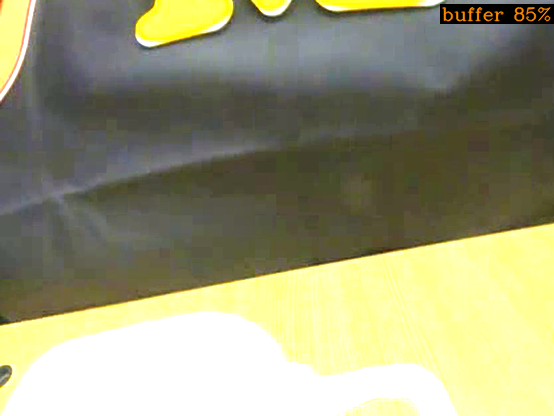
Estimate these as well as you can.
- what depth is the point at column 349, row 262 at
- ~20 inches.
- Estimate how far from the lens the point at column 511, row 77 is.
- ~17 inches.
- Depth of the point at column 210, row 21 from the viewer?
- ~16 inches.
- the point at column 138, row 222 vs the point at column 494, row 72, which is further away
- The point at column 138, row 222.
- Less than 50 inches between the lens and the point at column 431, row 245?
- Yes.
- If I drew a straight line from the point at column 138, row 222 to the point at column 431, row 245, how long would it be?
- ~15 inches.
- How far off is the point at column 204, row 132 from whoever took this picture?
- ~18 inches.
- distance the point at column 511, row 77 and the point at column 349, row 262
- ~13 inches.
